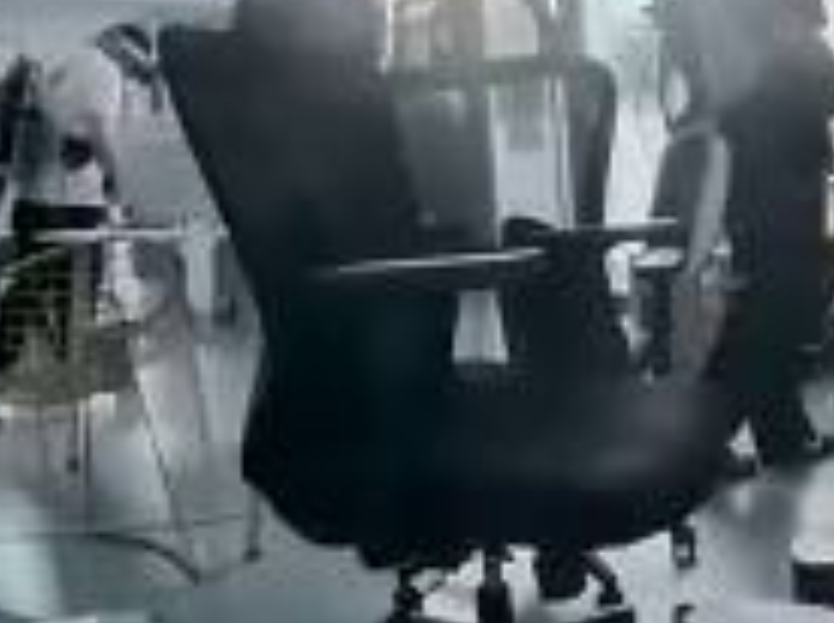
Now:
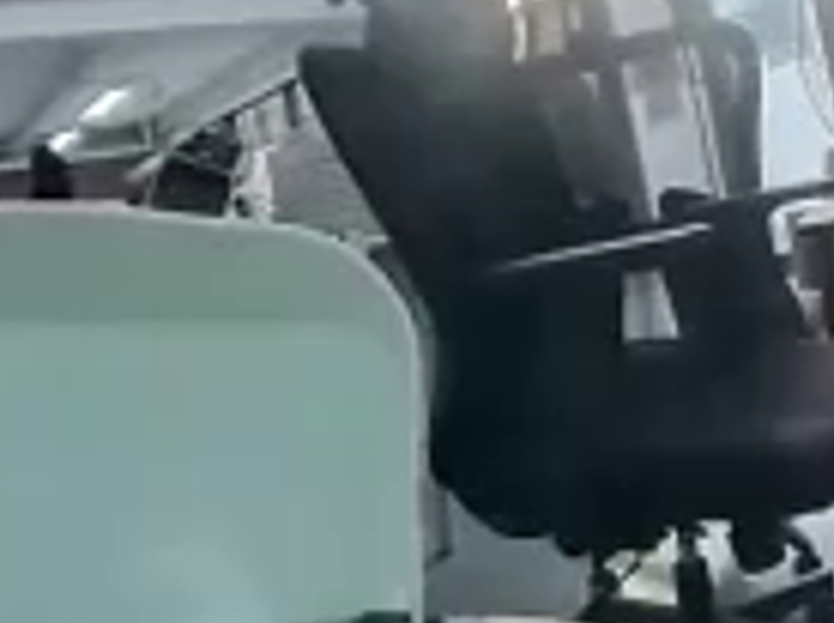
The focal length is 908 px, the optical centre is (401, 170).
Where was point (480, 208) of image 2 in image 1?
[324, 213]
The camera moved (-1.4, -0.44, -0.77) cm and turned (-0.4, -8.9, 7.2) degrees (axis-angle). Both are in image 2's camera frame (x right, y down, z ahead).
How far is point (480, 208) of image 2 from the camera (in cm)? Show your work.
Same point in image 1: (324, 213)
Lens distortion: small
Without the rotation = (324, 213) rotated by (0.4, 8.9, -7.2) degrees = (471, 207)
Shift in x = 471 - 480 = -9 px, too small to triangulate
Depth by eye ≈ 128.0 cm
